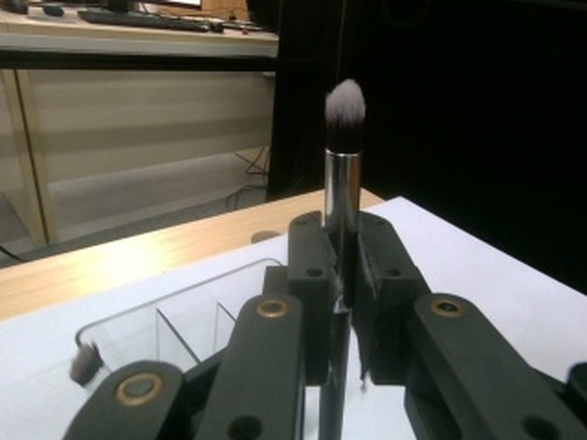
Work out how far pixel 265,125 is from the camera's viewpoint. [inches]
74.3 inches
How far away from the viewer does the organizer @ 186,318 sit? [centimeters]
24.2 centimeters
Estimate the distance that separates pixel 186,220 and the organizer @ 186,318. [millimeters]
1580 millimeters
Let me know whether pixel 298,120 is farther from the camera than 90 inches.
No
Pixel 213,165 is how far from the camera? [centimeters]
200.5 centimeters
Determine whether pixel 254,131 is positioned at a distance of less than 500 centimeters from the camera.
Yes
